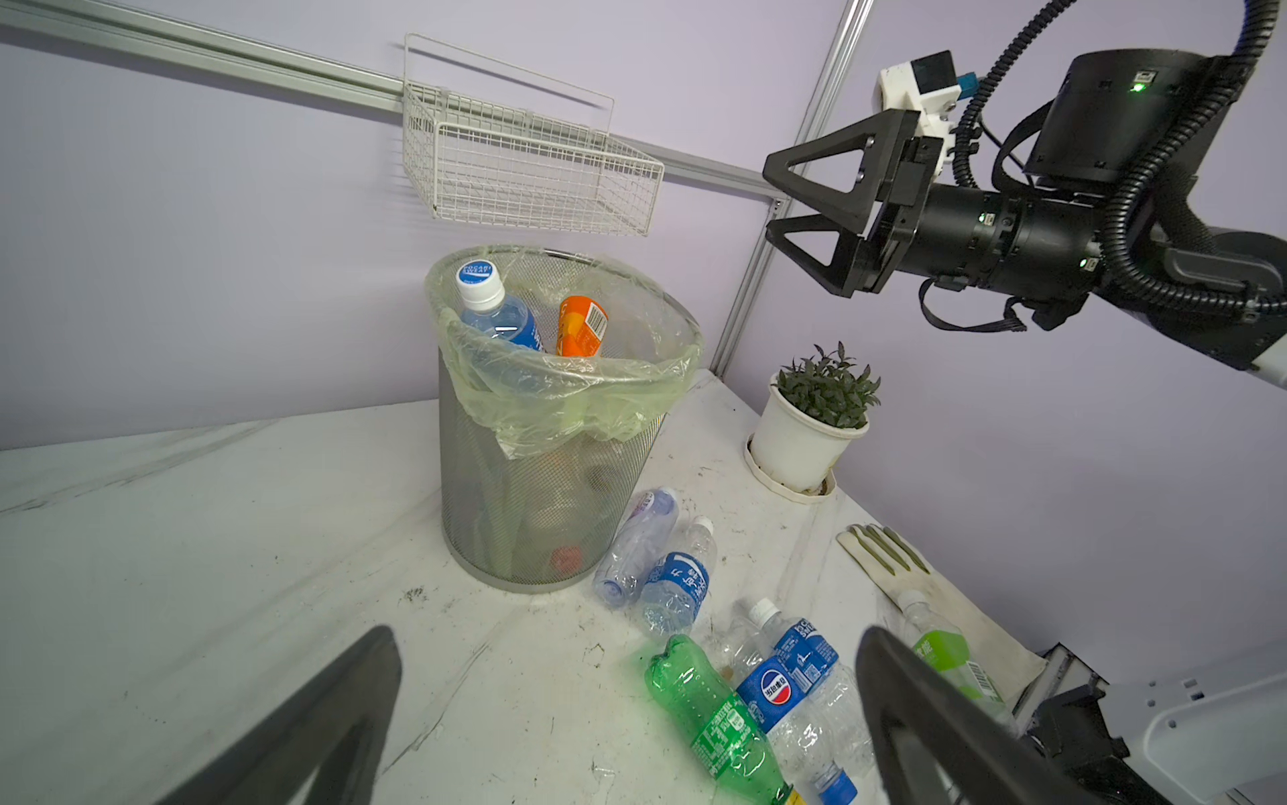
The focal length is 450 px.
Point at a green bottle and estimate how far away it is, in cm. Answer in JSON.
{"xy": [694, 694], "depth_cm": 41.1}
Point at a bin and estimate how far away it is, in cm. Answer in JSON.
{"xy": [547, 423], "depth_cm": 34.0}
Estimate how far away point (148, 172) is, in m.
0.438
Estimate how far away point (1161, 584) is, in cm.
56.8
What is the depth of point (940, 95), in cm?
31.0
